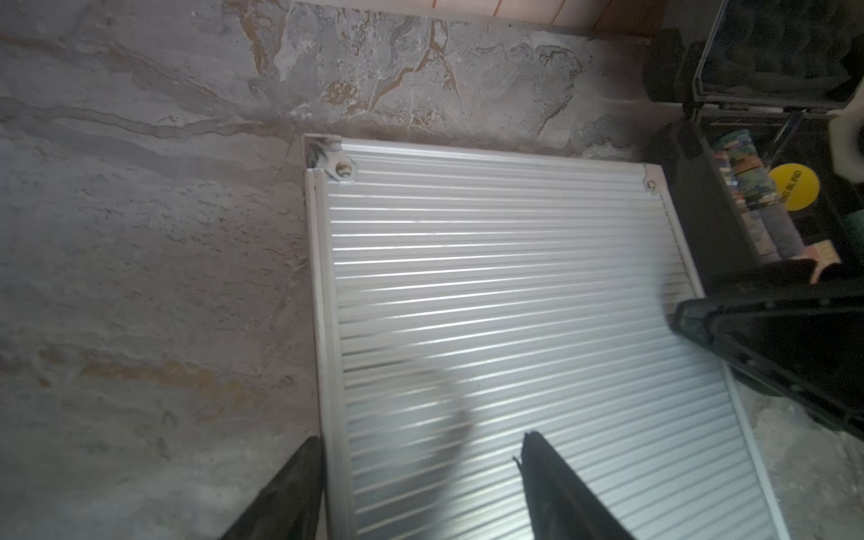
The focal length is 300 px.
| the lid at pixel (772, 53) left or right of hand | right |
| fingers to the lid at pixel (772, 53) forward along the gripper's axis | 266 mm |
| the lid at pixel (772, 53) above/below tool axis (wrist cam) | up by 133 mm |
